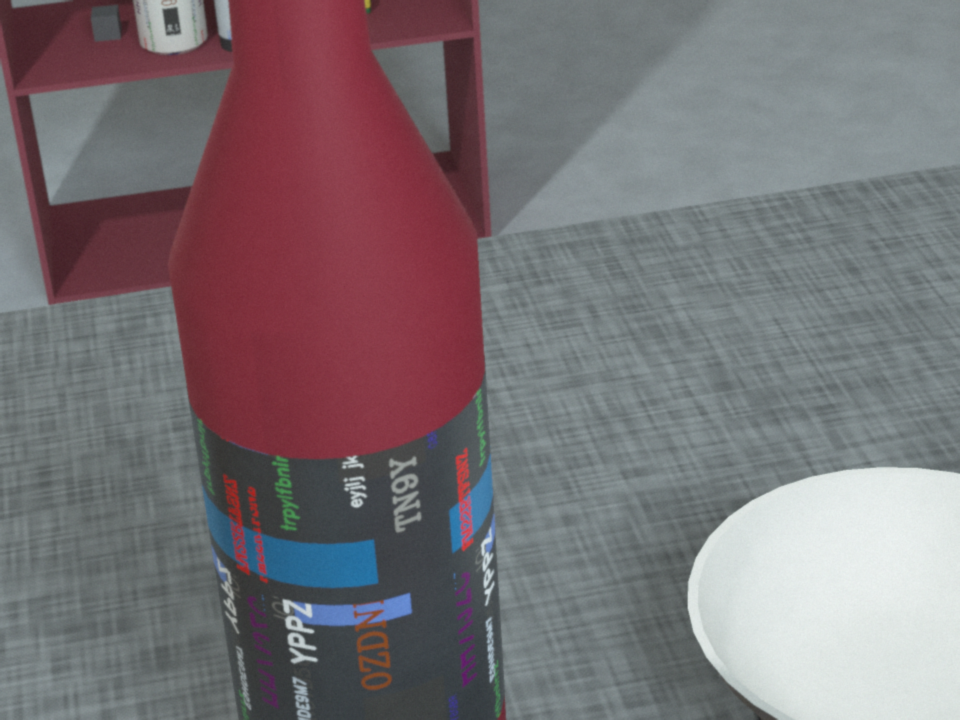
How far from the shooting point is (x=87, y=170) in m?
2.572

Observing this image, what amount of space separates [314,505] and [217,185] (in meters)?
0.082

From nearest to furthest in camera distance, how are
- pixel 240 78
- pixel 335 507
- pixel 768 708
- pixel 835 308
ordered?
1. pixel 240 78
2. pixel 335 507
3. pixel 768 708
4. pixel 835 308

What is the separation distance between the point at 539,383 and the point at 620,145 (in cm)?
179.9

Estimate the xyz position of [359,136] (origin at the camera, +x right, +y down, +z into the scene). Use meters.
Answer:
(-0.027, -0.051, 0.468)

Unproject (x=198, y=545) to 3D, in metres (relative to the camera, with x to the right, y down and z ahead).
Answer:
(-0.097, 0.064, 0.710)

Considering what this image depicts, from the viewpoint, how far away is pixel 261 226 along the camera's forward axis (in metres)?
0.470

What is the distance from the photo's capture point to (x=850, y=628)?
2.133ft

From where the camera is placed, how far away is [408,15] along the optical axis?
7.442 ft

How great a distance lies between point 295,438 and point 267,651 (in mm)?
74

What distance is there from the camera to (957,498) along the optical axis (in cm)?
66.4

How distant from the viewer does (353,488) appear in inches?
19.56

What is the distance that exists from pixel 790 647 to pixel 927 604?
5.0 cm

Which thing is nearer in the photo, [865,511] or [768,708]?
[768,708]

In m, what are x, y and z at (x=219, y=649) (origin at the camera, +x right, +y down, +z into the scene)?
(-0.084, 0.094, 0.664)

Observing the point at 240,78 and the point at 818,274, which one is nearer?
the point at 240,78

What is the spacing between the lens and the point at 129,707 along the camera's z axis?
64.3cm

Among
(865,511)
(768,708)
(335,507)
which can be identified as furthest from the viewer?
(865,511)

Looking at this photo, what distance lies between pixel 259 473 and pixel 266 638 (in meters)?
0.055

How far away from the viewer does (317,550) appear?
50.7 centimetres

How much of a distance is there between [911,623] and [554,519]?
130 millimetres

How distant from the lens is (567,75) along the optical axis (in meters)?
2.729

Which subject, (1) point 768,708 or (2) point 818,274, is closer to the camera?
(1) point 768,708
